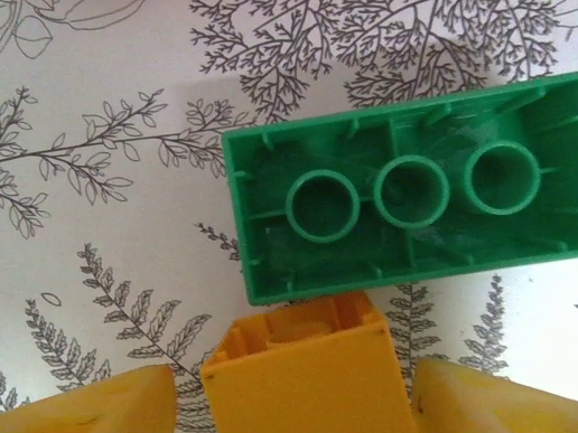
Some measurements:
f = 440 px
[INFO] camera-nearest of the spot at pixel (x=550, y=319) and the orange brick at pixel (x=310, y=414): the orange brick at pixel (x=310, y=414)
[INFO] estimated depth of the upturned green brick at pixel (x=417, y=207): 8.2cm
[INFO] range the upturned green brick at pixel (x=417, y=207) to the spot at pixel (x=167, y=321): 6.3cm
